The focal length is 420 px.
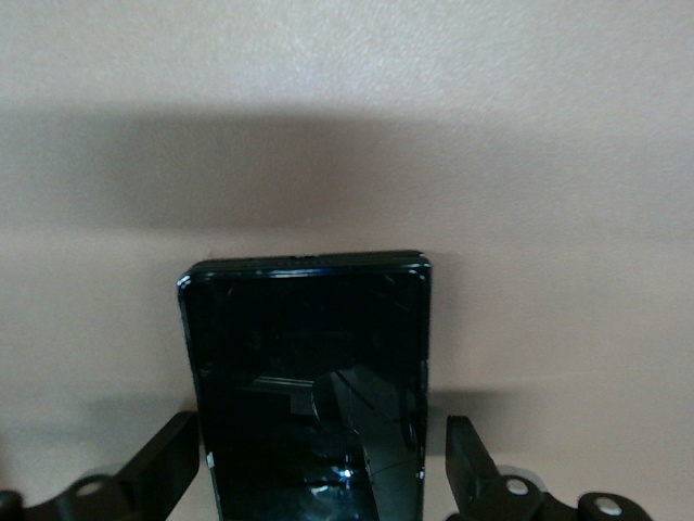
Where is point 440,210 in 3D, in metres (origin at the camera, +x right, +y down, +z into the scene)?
(0.026, -0.016, 0.120)

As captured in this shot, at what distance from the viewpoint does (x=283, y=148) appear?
0.111 meters

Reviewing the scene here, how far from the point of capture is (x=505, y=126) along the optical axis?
113mm

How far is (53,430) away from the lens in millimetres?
137

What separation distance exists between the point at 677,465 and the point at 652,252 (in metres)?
0.094

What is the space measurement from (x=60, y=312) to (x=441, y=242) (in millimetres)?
114

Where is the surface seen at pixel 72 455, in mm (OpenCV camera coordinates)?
(-94, 64, 141)

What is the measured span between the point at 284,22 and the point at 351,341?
0.281 ft

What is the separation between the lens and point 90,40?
0.326 ft

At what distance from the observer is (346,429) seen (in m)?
0.134

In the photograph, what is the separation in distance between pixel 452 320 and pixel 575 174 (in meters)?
0.056

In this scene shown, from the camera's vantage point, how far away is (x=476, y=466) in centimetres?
11.5

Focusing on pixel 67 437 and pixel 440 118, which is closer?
pixel 440 118

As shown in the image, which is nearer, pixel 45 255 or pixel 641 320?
pixel 45 255

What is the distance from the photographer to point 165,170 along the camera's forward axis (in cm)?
11.1

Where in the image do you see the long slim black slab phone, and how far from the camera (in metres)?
[304,358], 0.124 metres

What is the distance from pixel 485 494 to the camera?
102 millimetres
